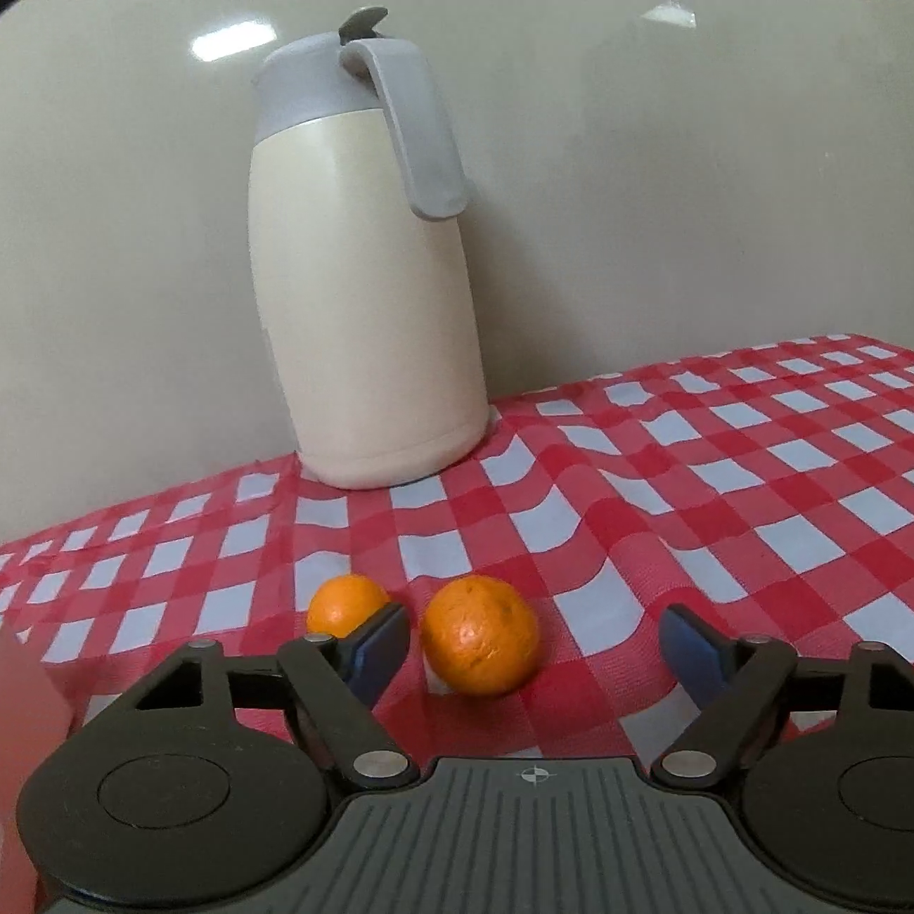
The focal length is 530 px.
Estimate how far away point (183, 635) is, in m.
0.199
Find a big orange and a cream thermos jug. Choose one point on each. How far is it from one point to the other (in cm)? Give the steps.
Big orange: pixel (479, 630), depth ≈ 15.3 cm
Cream thermos jug: pixel (358, 179), depth ≈ 21.5 cm
Difference across the image ≈ 20.5 cm
Depth difference = 21.5 − 15.3 = 6.2 cm
Total distance = √(difference across the image² + depth difference²) = √(20.5² + 6.2²) = 21.4 cm
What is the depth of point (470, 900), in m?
0.039
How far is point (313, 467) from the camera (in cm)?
29.7
